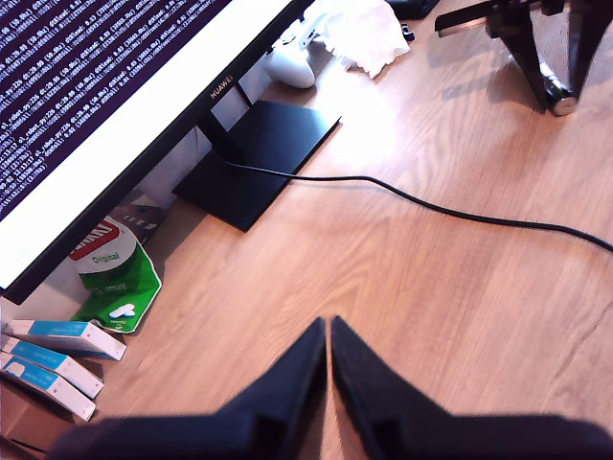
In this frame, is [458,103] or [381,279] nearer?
[381,279]

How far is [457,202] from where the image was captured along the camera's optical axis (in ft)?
1.20

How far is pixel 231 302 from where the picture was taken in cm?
42.4

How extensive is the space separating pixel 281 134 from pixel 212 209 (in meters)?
0.13

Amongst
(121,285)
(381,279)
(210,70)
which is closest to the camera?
(381,279)

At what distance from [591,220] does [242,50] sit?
1.176ft

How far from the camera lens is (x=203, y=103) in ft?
1.45

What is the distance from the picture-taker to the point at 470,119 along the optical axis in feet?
1.38

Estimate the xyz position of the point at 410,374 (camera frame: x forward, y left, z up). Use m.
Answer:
(0.297, -0.063, -0.093)

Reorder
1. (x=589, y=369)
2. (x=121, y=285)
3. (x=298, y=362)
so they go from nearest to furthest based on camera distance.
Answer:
(x=298, y=362)
(x=589, y=369)
(x=121, y=285)

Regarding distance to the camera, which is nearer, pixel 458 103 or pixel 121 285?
pixel 458 103

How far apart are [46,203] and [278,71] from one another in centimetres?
35.7

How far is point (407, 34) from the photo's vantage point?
55.4cm

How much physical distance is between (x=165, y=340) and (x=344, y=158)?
0.875ft

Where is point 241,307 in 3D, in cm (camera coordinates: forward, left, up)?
(41.3, 7.2, -6.5)

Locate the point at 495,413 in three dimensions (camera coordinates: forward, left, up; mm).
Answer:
(259, -106, -104)

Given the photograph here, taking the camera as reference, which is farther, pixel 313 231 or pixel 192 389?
pixel 313 231

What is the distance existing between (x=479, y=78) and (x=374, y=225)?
0.20m

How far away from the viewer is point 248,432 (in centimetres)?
5.5

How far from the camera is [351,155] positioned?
47.5cm

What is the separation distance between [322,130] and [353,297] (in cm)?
24.1

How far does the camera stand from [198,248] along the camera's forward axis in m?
0.50

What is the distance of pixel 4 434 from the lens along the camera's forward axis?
14.64 inches
